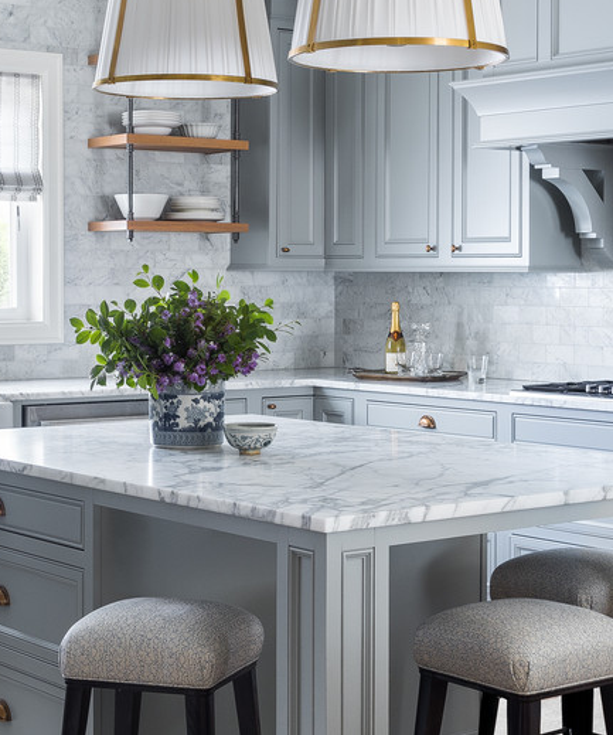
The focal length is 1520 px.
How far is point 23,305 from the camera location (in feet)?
20.8

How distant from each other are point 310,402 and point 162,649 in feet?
11.2

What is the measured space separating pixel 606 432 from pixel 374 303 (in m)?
2.06

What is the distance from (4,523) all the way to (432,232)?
297 cm

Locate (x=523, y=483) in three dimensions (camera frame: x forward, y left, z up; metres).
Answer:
(3.14, -0.45, -0.24)

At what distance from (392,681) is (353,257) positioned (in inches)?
123

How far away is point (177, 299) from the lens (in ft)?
12.0

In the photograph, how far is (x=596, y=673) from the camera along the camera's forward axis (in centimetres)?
293

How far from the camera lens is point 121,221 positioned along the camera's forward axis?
6.29 metres

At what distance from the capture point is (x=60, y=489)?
347 centimetres

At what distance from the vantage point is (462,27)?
3016 mm

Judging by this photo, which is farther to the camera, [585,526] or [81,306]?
[81,306]

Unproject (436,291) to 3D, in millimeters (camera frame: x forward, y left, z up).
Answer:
(6675, -572, 336)

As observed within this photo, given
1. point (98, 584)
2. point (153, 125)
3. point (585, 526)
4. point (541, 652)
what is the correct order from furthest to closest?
point (153, 125), point (585, 526), point (98, 584), point (541, 652)

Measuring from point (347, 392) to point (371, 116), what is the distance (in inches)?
47.6

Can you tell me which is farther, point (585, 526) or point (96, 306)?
point (96, 306)

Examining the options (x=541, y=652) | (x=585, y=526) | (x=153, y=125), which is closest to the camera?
(x=541, y=652)

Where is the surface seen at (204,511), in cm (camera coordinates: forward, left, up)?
(301, 20, -28)

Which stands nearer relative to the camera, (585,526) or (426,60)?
(426,60)

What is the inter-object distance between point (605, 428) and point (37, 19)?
2872mm

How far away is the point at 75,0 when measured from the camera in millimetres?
6286

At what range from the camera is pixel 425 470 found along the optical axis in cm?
335

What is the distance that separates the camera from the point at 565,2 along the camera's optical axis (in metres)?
5.30
